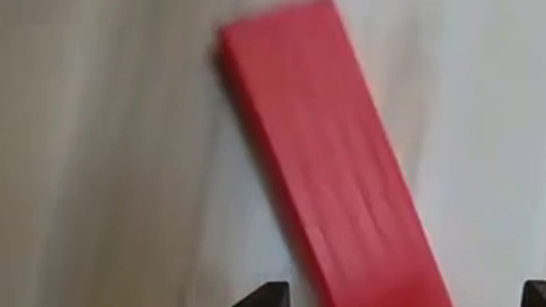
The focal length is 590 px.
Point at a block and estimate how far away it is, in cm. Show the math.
Position in the image: (335, 177)
Edges: (278, 207), (397, 159)
Apparent size = √((397 − 278)² + (207 − 159)²) = 128 px
Actual size ≈ 3.1 cm
Depth = focal length × actual size / apparent size = 590 × 3.1 / 128 = 14.3 cm
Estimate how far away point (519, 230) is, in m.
0.167
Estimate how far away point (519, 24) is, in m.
0.171
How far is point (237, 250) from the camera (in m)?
0.146
